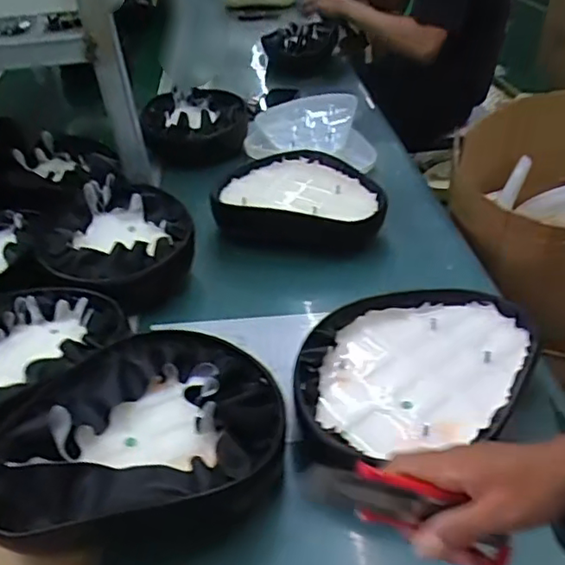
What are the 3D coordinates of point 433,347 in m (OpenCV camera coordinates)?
(0.168, 0.073, 0.654)

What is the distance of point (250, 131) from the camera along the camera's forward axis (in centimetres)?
126.1

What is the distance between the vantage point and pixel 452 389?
0.59m

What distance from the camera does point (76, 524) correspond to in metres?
0.47

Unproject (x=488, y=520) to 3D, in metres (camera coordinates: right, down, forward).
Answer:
(0.124, 0.143, 0.351)

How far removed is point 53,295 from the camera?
738mm

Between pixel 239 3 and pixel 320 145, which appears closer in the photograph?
pixel 320 145

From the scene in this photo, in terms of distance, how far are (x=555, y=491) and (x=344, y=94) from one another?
115.7 centimetres

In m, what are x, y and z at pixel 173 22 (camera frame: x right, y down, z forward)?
(-0.392, -0.931, 2.099)

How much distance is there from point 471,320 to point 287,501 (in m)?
0.30

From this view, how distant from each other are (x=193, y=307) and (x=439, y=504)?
68.8 cm

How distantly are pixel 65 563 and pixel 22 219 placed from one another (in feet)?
1.88

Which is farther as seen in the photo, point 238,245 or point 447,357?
point 238,245

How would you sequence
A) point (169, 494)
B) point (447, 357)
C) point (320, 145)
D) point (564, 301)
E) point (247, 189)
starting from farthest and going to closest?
point (320, 145) > point (247, 189) > point (564, 301) > point (447, 357) > point (169, 494)

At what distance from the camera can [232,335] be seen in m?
0.76

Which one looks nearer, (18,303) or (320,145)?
(18,303)

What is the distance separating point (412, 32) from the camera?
144.9 centimetres

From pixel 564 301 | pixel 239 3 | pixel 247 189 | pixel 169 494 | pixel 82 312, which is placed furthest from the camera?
pixel 239 3

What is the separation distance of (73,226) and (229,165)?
0.41 metres

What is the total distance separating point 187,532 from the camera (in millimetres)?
514

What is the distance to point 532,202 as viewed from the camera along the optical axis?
1.34 meters

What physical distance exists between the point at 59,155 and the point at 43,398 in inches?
28.48

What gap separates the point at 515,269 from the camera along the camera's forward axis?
35.32 inches
